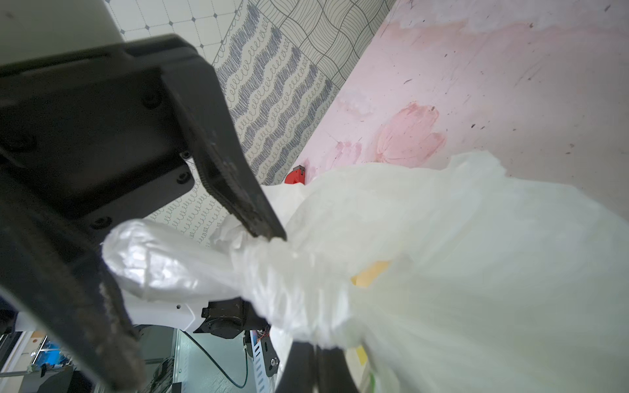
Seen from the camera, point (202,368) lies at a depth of 59.8 cm.
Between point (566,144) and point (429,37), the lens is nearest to point (566,144).
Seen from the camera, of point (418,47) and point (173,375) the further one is point (173,375).
